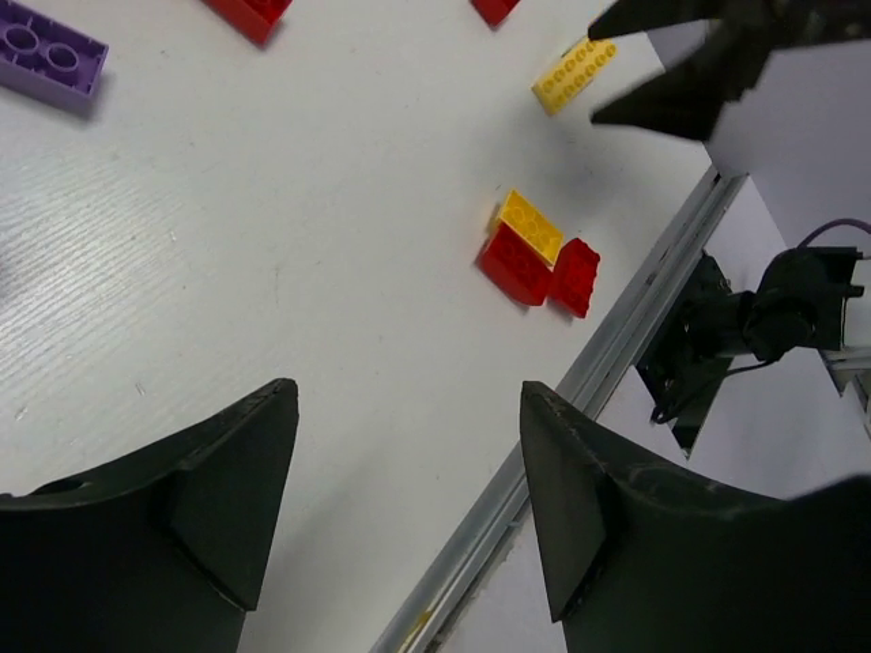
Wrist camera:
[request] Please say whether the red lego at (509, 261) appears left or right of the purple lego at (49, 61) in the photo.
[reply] right
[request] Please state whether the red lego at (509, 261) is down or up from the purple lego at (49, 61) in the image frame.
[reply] down
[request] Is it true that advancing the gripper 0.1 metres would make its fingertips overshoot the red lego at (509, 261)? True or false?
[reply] false
